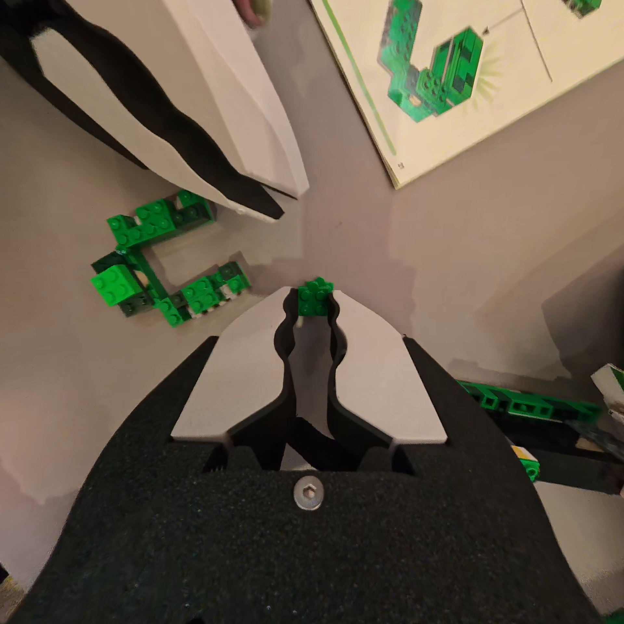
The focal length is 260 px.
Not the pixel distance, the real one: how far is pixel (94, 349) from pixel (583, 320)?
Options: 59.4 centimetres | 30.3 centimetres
30.3 centimetres
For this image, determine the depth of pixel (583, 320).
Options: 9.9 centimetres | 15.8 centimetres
15.8 centimetres
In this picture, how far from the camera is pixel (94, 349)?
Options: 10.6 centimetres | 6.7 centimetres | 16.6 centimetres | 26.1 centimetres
16.6 centimetres
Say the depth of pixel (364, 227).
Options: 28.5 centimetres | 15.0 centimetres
15.0 centimetres
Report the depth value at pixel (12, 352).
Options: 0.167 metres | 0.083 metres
0.167 metres
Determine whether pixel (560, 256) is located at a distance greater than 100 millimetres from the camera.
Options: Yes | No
Yes
